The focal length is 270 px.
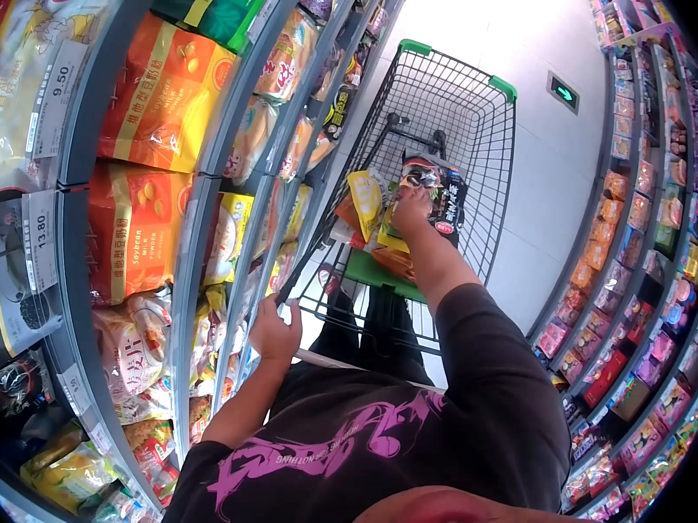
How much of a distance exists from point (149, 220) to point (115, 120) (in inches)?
5.82

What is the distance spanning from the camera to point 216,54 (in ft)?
0.846

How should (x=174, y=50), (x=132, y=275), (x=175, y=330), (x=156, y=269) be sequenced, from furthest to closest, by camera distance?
(x=175, y=330), (x=156, y=269), (x=132, y=275), (x=174, y=50)

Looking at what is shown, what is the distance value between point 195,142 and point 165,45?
16.0 centimetres

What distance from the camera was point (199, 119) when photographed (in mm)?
303

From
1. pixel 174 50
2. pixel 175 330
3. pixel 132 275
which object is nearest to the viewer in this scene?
pixel 174 50

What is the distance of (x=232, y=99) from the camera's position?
344mm

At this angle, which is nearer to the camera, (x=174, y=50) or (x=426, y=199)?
(x=174, y=50)

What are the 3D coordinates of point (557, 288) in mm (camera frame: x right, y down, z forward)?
(1368, 197, 1368)

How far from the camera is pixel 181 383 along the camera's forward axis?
54.9 cm

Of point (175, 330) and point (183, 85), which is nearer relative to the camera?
point (183, 85)

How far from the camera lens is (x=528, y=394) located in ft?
0.596

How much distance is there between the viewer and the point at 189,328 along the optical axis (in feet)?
1.653

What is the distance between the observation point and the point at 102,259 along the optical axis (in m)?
0.241

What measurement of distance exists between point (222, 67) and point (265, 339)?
0.512 metres

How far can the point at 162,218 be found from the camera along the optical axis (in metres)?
0.309

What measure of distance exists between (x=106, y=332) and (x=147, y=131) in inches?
11.68

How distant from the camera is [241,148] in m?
0.580

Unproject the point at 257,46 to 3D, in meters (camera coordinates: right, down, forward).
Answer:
(-0.140, -0.346, 0.313)

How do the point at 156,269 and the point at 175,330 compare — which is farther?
the point at 175,330

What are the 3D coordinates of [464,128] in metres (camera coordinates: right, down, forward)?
(0.424, -0.466, 0.818)

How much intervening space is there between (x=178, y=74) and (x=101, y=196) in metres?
0.190

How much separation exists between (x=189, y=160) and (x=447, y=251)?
446mm
